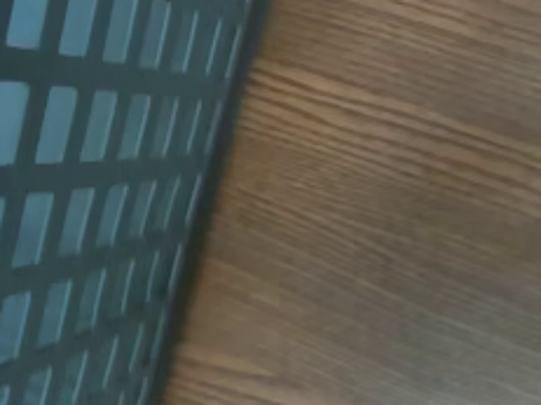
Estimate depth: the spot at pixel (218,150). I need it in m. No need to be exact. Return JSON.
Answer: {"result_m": 0.42}
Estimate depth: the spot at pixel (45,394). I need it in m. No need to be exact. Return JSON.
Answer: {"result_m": 0.33}
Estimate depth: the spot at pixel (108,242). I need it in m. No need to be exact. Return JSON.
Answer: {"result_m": 0.34}
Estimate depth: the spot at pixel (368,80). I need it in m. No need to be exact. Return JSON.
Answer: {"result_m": 0.39}
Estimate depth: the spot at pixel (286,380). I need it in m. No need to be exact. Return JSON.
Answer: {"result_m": 0.42}
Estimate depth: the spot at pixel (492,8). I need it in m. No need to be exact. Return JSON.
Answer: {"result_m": 0.36}
